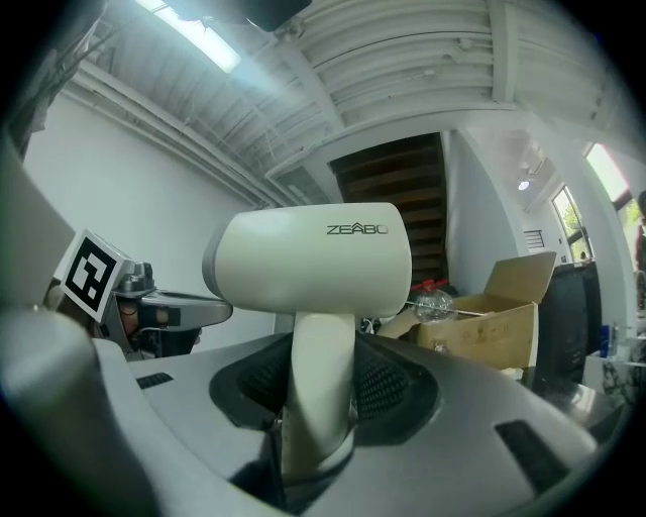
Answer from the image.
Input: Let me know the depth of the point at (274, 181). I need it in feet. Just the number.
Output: 6.0
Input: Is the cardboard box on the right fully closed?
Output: No, its flap is open.
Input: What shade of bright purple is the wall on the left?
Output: It isn't purple; the wall is white.
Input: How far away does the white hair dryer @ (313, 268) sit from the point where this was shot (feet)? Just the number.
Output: 0.3
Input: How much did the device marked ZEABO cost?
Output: The photo can't tell its price.
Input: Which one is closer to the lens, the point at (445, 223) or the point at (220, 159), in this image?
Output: point at (220, 159)
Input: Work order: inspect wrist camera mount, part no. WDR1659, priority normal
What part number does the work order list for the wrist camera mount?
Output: WDR1659
